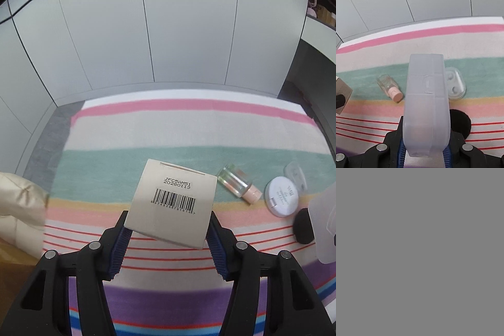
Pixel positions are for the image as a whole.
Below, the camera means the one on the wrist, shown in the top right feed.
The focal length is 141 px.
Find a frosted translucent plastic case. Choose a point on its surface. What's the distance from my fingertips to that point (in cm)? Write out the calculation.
Where the fingertips would meet: pixel (423, 123), depth ≈ 12.9 cm
Frosted translucent plastic case: pixel (426, 107), depth ≈ 7.8 cm
Ahead = object depth − fingertip depth = 7.8 − 12.9 = -5.1 cm
Right of the fingertips ≈ 0.1 cm
Down from the fingertips ≈ -2.4 cm
Straight-line distance = √(ahead² + right² + down²) = √((-5.1)² + 0.1² + (-2.4)²) = 5.6 cm
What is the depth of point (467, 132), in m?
0.189
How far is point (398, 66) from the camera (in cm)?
30.7
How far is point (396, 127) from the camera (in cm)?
22.8
